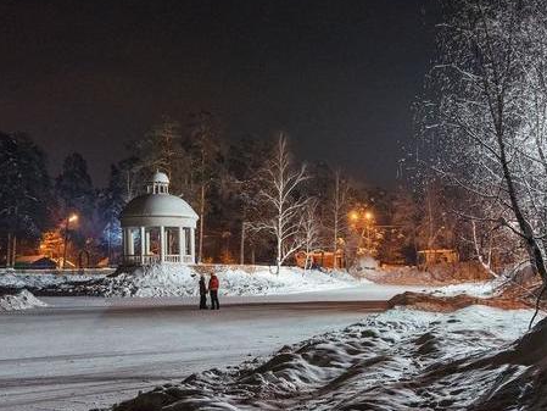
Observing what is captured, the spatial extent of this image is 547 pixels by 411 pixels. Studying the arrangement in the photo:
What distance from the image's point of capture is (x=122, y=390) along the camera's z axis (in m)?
8.81

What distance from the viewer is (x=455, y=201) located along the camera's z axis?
49298 mm

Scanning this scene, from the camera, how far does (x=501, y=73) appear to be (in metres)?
12.7

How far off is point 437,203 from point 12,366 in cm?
6505

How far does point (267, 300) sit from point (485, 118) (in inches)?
772

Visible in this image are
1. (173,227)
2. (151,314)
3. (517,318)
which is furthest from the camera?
(173,227)

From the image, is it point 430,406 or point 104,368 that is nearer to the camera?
point 430,406

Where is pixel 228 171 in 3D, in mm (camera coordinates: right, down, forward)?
(-5455, -4136, 74682)

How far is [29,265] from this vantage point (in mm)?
74739

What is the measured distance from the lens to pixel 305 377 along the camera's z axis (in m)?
8.86

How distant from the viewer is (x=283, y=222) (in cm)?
5247

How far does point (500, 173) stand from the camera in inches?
654

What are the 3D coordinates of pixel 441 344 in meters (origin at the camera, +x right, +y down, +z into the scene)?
(2.87, 2.37, 10.37)

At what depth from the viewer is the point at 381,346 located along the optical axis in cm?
1142

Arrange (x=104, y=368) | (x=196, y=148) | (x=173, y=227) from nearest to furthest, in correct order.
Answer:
(x=104, y=368)
(x=173, y=227)
(x=196, y=148)

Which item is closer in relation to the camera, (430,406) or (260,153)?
(430,406)

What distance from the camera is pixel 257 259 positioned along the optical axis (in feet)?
256

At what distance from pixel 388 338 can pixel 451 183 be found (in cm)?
467

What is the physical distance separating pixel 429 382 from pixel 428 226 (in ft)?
228

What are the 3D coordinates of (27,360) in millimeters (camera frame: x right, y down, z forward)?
(-4763, 2998, 12050)

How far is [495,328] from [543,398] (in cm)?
708

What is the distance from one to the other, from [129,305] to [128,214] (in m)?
17.5

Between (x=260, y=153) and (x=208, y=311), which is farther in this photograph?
(x=260, y=153)
